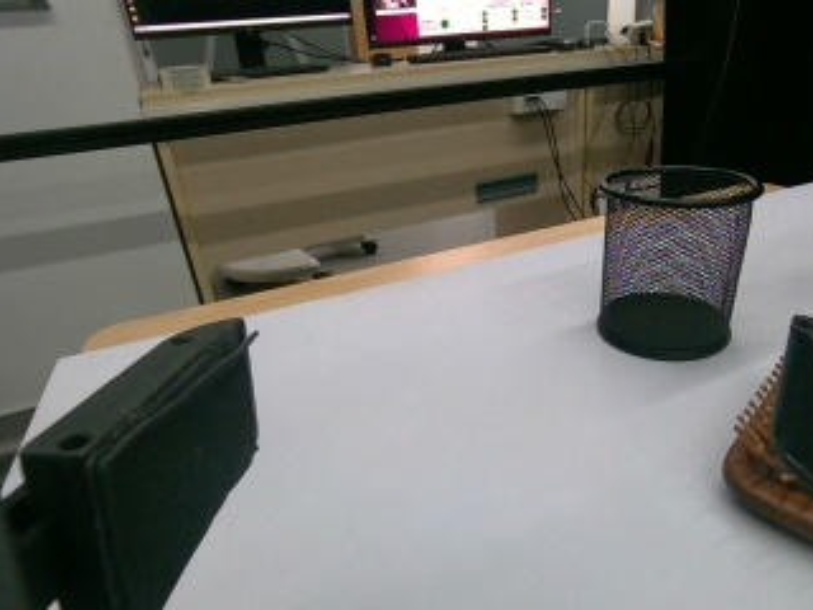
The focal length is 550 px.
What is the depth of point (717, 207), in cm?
28.8
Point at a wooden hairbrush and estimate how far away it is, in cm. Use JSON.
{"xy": [768, 489], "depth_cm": 21.9}
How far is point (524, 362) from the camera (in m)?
0.342
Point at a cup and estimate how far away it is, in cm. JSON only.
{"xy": [679, 207], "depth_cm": 29.0}
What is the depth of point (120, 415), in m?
0.063
